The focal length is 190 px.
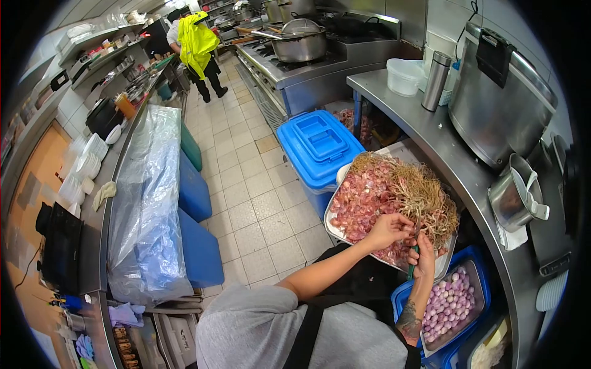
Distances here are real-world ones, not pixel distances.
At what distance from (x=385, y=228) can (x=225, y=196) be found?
4.486ft

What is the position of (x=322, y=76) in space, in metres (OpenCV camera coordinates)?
(0.187, -0.627, 0.882)

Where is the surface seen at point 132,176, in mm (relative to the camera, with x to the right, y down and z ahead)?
(-898, -87, 820)

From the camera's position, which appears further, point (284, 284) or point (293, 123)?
point (293, 123)

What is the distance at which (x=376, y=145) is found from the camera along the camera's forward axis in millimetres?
1416

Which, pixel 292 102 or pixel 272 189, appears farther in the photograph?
pixel 272 189

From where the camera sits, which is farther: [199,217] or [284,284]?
[199,217]

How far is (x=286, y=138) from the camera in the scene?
93.0cm

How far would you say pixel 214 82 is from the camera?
95.33 inches

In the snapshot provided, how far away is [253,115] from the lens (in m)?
2.083

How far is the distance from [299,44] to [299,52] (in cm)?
6.5

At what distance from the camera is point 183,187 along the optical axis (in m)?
1.149

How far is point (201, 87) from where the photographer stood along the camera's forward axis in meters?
2.422

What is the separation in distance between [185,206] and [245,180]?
613 millimetres

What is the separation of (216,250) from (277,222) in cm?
48.7

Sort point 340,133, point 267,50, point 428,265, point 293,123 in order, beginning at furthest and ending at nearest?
1. point 267,50
2. point 293,123
3. point 340,133
4. point 428,265

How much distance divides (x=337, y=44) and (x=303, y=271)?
112.9cm

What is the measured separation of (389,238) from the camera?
1.262ft

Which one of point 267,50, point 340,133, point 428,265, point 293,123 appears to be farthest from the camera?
point 267,50

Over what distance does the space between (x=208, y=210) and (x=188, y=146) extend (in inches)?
23.32

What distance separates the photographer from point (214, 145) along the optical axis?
1.911 m

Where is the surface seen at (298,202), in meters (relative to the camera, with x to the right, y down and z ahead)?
(0.071, 0.073, 1.365)

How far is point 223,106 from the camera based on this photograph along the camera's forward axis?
238.0 centimetres
